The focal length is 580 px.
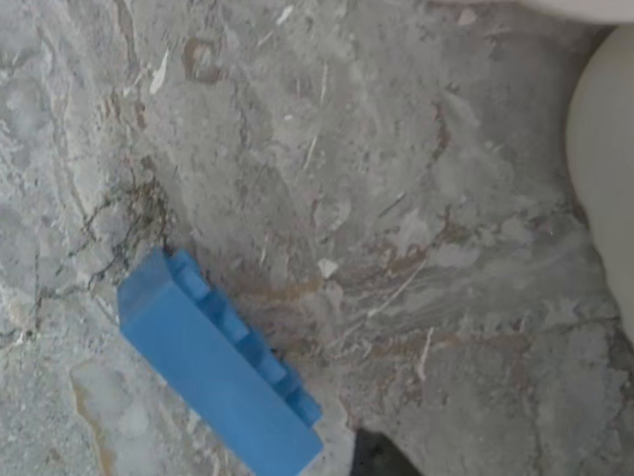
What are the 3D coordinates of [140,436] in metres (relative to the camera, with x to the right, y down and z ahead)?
(-0.059, 0.061, 0.191)

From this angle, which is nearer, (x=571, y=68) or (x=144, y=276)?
(x=144, y=276)

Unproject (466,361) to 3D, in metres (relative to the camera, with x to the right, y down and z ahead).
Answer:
(0.046, 0.037, 0.224)

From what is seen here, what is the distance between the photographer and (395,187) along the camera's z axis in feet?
0.66

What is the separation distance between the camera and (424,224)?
8.16 inches

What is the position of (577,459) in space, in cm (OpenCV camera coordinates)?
(8.4, 6.9, 24.7)

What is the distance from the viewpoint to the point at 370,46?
187 mm

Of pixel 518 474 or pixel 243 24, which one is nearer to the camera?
pixel 243 24

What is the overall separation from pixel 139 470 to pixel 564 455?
0.487 ft

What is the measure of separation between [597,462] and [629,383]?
0.03 meters

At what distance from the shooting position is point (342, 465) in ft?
0.71

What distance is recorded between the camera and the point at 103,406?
7.25 inches

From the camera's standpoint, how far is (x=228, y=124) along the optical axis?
0.18 m

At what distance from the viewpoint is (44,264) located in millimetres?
167

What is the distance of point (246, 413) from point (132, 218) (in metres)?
0.06

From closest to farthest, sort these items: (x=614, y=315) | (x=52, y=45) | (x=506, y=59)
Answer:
1. (x=52, y=45)
2. (x=506, y=59)
3. (x=614, y=315)

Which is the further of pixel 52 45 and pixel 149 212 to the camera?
pixel 149 212

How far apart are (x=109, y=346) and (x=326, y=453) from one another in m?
0.08

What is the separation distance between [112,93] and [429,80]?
10.1 centimetres

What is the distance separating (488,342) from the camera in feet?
0.74

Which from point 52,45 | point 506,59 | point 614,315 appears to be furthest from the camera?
point 614,315

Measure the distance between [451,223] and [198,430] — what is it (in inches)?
4.13

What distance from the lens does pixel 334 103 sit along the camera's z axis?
0.19 metres
